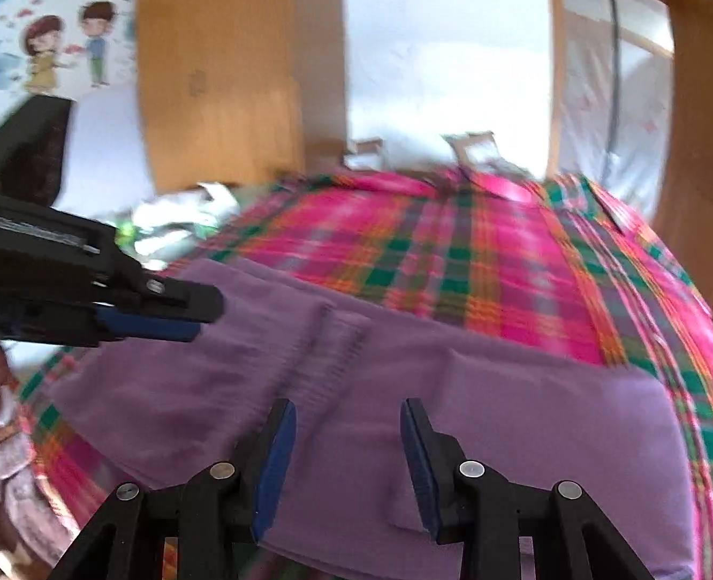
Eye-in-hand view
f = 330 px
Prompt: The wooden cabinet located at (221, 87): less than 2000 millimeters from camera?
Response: yes

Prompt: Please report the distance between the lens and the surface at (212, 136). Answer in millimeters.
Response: 1107 millimeters.

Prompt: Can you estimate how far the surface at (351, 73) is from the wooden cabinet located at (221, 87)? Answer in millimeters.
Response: roughly 667 millimeters

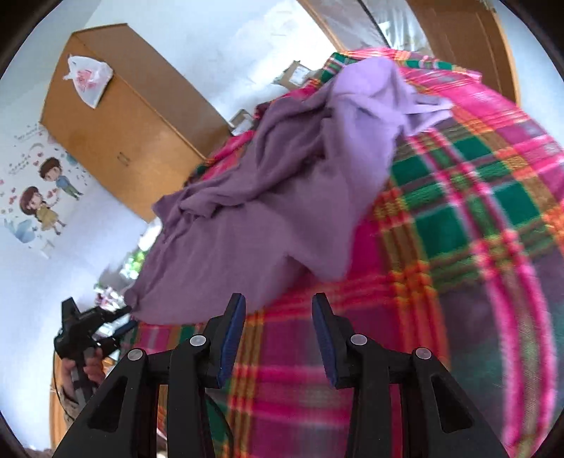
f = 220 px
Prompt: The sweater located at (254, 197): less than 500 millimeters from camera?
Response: yes

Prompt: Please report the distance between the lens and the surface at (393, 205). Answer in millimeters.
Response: 158 millimeters.

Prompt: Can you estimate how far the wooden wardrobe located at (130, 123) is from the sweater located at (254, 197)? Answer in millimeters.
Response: roughly 1174 millimeters

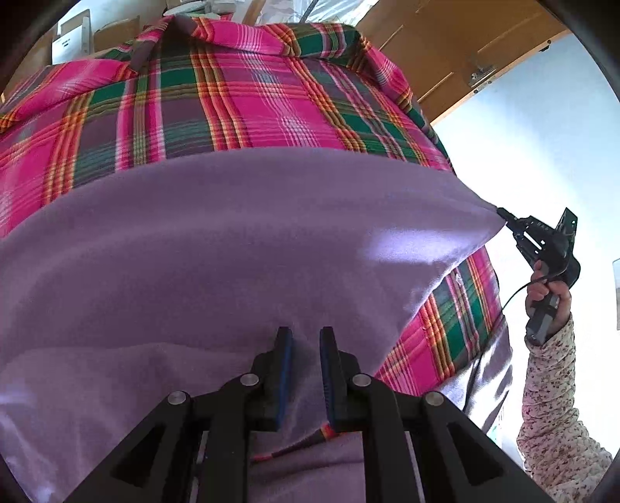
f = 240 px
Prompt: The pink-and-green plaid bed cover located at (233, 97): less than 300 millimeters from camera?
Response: yes

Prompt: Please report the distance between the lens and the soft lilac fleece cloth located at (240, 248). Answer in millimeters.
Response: 126 millimeters.

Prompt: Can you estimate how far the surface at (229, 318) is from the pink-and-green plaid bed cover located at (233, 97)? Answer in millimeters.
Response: roughly 196 millimeters

